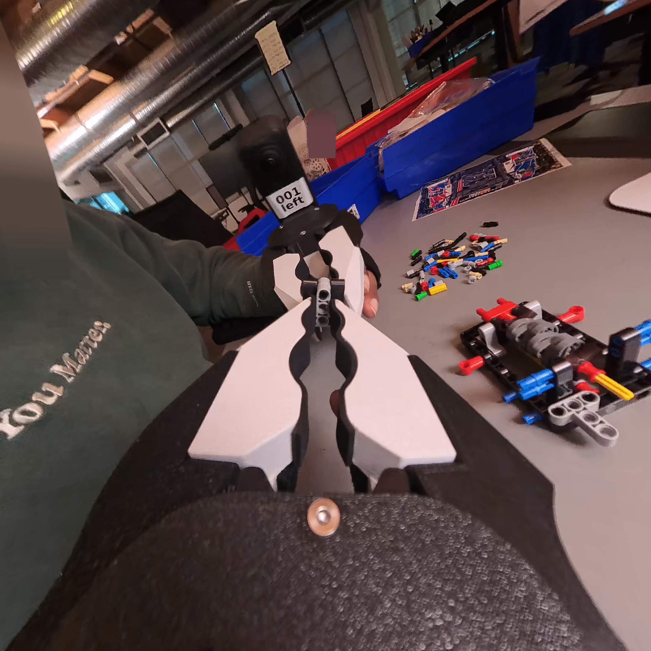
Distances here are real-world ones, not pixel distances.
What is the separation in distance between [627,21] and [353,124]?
154.6 centimetres

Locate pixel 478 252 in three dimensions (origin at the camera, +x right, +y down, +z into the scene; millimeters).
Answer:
(169, -81, 301)

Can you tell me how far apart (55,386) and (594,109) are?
79.0 centimetres

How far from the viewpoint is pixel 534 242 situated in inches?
10.62

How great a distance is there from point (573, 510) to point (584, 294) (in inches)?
6.01

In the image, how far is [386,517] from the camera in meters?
0.049

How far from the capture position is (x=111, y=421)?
0.707 feet

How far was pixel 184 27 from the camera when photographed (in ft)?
12.957

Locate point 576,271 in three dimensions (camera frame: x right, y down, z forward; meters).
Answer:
(0.201, -0.043, 0.219)

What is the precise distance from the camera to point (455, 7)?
225.8 cm

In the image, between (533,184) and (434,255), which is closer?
(434,255)

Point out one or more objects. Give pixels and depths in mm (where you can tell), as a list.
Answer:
- loose grey T-shaped beam [581, 417]: 132 mm
- printed sheet [486, 183]: 431 mm
- small sub-assembly [323, 294]

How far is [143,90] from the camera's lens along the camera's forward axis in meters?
4.234

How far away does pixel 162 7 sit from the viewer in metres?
3.600

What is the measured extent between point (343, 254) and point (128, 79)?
6.100m

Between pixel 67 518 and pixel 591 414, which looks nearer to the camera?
pixel 591 414

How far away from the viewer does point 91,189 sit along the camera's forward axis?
16.033 feet

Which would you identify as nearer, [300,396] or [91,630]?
[91,630]
